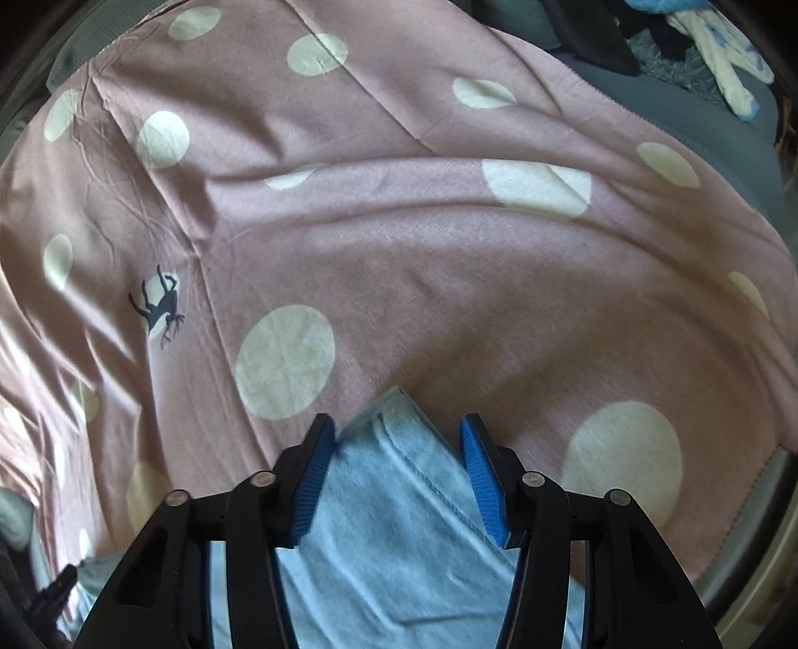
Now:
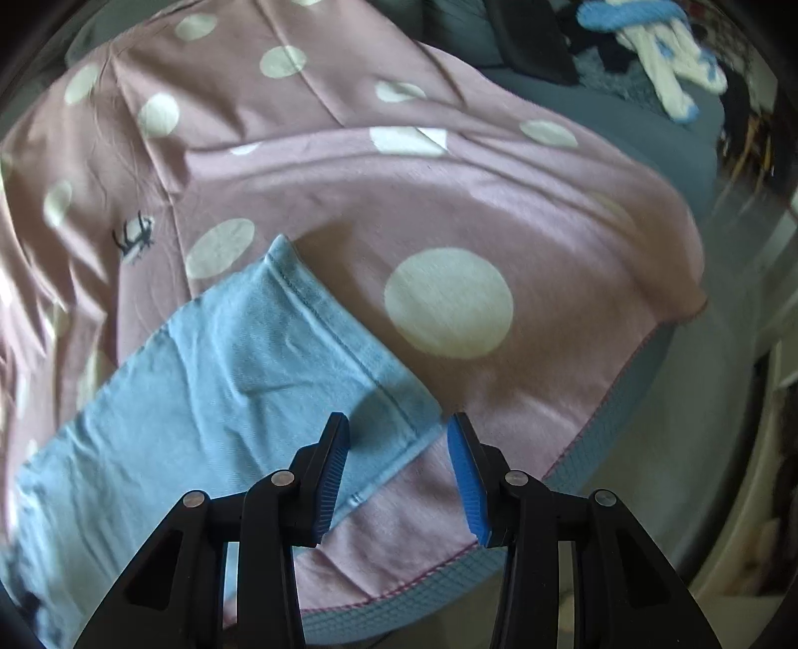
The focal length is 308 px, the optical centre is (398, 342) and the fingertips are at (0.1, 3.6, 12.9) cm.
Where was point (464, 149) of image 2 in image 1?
[617, 209]
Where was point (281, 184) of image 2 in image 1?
[355, 245]
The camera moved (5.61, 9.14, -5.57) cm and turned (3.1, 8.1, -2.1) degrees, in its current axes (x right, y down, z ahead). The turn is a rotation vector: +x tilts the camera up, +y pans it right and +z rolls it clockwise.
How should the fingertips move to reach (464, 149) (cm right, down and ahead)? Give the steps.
In image 1: (617, 209)
Lens distortion: too large to triangulate
Depth ~ 20.7 cm
Right of the camera ~ 5.3 cm
Down from the camera ~ -15.5 cm
Offset = (right, down, depth) - fingertips = (5.3, -15.5, 20.7) - (0.1, 3.6, 12.9) = (5.2, -19.1, 7.8) cm
Between the fingers? no
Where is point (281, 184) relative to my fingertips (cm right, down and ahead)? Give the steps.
In image 1: (355, 245)
Lens distortion: too large to triangulate
Depth ~ 23.9 cm
Right of the camera ~ -10.7 cm
Down from the camera ~ -14.4 cm
Offset = (right, down, depth) - fingertips = (-10.7, -14.4, 23.9) - (0.1, 3.6, 12.9) = (-10.8, -18.0, 11.0) cm
Between the fingers? no
